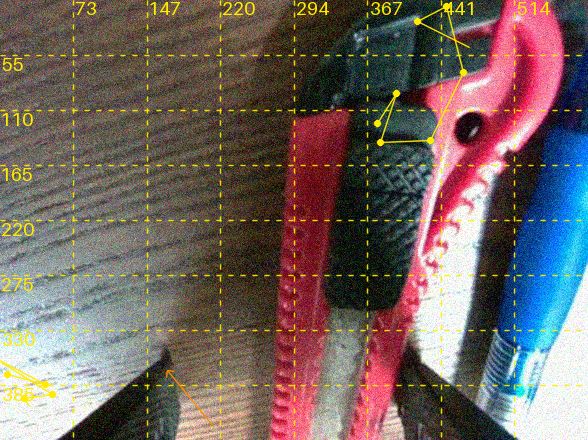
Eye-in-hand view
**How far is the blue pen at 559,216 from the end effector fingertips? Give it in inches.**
2.5

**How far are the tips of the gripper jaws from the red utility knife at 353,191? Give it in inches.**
2.0

